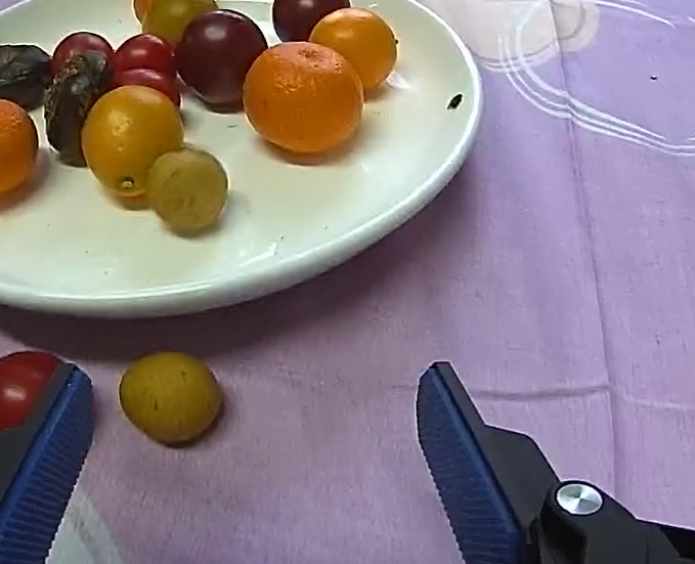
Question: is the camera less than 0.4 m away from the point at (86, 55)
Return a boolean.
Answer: True

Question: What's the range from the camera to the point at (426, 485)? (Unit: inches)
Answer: Approximately 6.5 in.

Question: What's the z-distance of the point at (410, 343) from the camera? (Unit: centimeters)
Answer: Approximately 19.6 cm.

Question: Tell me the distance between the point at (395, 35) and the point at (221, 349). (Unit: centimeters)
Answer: Approximately 17.7 cm.

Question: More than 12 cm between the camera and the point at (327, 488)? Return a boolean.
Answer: True

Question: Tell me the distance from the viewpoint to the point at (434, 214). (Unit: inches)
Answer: Approximately 9.1 in.

